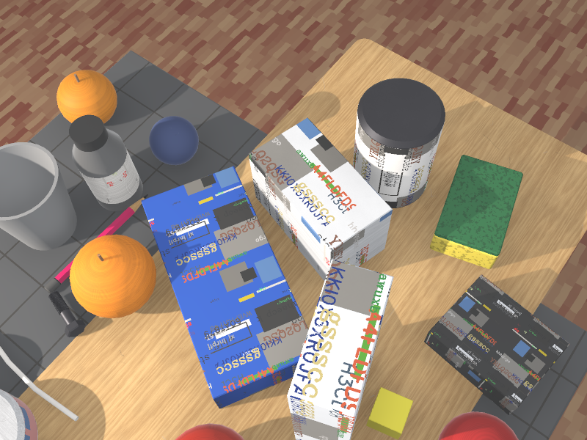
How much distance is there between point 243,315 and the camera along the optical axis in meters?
0.54

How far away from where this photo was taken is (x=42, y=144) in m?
0.68

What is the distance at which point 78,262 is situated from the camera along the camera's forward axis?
0.54 metres

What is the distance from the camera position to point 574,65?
1687mm

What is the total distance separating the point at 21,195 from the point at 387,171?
347 millimetres

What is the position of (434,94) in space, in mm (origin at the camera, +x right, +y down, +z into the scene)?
(120, -107, 550)

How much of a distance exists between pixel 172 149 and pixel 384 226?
0.715 feet

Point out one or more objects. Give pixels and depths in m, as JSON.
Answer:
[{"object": "box", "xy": [496, 344], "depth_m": 0.528}]

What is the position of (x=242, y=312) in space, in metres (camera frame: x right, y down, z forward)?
(-0.043, 0.078, 0.540)

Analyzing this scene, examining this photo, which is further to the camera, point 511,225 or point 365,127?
point 511,225

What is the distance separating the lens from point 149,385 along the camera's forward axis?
21.78 inches

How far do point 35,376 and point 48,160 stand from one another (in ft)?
0.62

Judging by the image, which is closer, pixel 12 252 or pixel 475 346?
pixel 475 346

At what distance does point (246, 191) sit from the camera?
640 mm

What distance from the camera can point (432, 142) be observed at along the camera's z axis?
53.9 cm

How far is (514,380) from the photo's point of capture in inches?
20.24

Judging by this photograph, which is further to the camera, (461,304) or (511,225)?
(511,225)

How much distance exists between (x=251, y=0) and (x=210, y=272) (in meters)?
1.45
